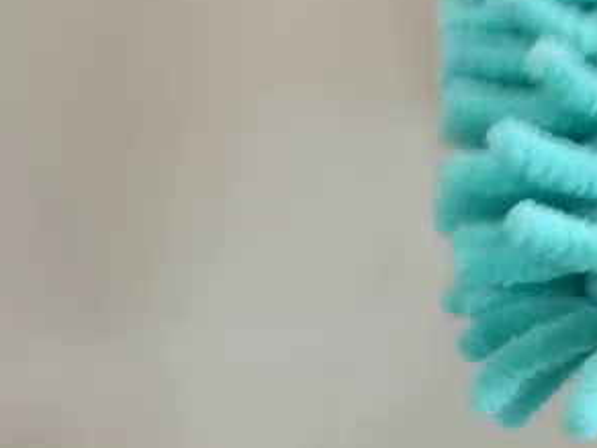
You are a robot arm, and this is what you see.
Q: From this vantage point, how far off is the spot at pixel 105,35 in cm? Digits only.
A: 39.9
Q: Let me know the depth of the spot at pixel 43,181. I need it in cm. Digits only.
A: 36.9
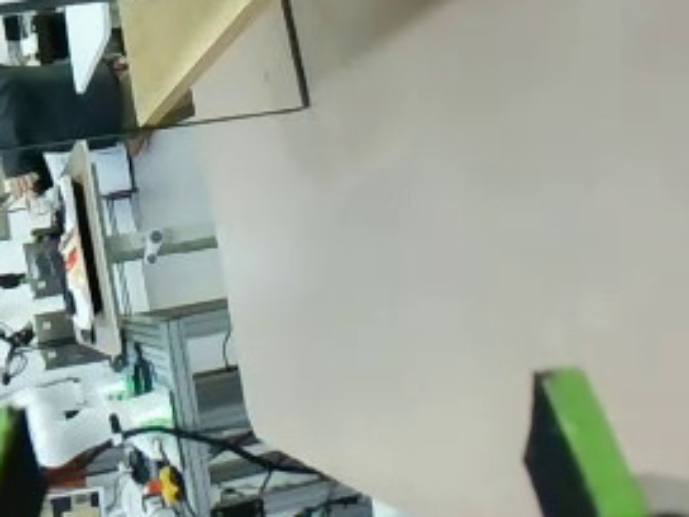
Q: From this vantage point, how far off is the spot at pixel 421,280 in cm? Digits only.
A: 69.0
Q: Let me know the depth of the spot at pixel 100,254. I need it in cm. Digits only.
A: 255.8
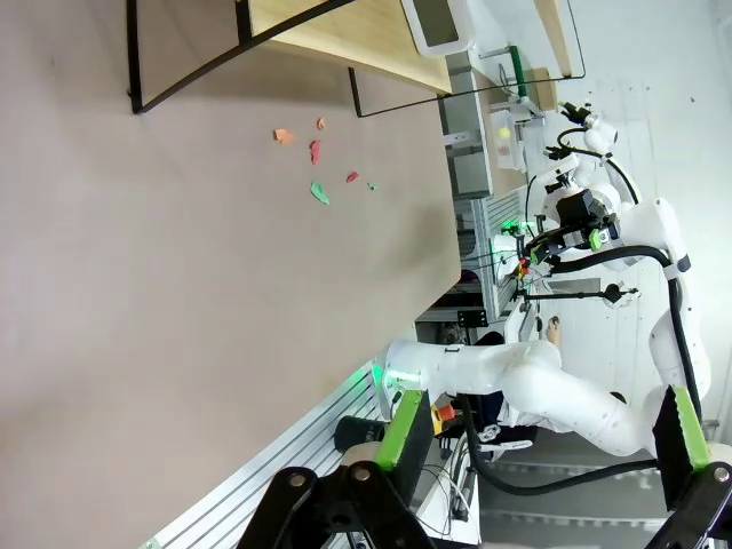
Q: From this vantage point, how far off is the spot at pixel 111,215 in cm? Digits only.
A: 30.4
Q: Let me know the depth of the spot at pixel 145,117. I need it in cm. Digits only.
A: 33.5
